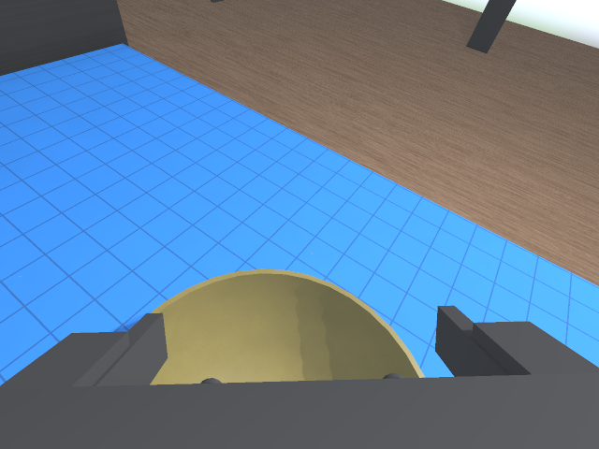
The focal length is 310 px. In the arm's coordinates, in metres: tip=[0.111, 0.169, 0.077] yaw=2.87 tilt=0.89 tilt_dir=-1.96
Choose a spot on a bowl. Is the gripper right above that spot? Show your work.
Bowl: at (276, 332)
Going straight down, the gripper lands at: (277, 400)
Gap right in the picture ≈ -0.003 m
Gap up in the picture ≈ 0.037 m
Picture right, in the arm's axes = (cos(yaw), sin(yaw)) = (cos(2.87), sin(2.87)) = (-0.963, 0.268)
Picture up, in the arm's axes = (-sin(yaw), cos(yaw)) = (-0.268, -0.963)
Move = gap right · picture right + gap up · picture up = -0.003 · (-0.963, 0.268) + 0.037 · (-0.268, -0.963) = (-0.007, -0.036) m
Goal = tip + move = (0.111, 0.169) + (-0.007, -0.036) = (0.104, 0.133) m
Distance to move = √((-0.007)² + (-0.036)²) = 0.037 m
Lined up (within 0.02 m)? 0.037 ≥ 0.02, so no
